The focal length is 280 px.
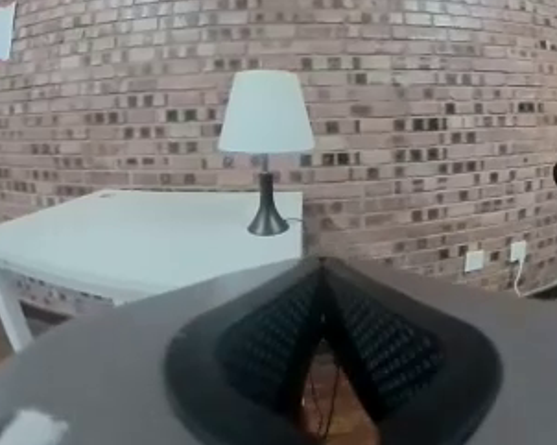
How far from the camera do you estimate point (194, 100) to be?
0.952 meters

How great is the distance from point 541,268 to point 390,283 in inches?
65.87

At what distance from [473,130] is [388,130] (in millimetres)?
381

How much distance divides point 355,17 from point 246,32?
421mm

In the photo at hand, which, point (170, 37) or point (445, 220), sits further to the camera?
point (445, 220)

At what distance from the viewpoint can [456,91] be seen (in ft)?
2.860

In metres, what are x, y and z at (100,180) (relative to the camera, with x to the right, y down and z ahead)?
(-0.738, -0.131, 1.086)

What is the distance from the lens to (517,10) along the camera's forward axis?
0.712 m

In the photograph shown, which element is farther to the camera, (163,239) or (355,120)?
(355,120)

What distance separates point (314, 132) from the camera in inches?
37.88

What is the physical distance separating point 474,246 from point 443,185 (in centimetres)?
34.1

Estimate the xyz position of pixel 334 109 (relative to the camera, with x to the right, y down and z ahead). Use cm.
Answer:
(20.1, -39.8, 93.0)

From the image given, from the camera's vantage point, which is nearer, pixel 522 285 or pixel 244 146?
pixel 244 146

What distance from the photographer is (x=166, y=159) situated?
1.035 m

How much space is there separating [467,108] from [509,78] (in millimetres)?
275

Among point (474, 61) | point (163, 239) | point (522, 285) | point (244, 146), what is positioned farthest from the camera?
point (522, 285)

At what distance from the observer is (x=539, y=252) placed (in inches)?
43.28

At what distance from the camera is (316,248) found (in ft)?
3.650

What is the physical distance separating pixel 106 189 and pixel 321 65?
99.9 cm

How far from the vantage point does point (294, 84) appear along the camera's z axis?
21.15 inches

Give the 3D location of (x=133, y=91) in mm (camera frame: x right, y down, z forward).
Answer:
(-582, -466, 955)

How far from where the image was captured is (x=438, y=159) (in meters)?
0.970

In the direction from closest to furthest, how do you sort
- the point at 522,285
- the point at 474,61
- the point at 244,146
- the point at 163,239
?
the point at 244,146, the point at 163,239, the point at 474,61, the point at 522,285
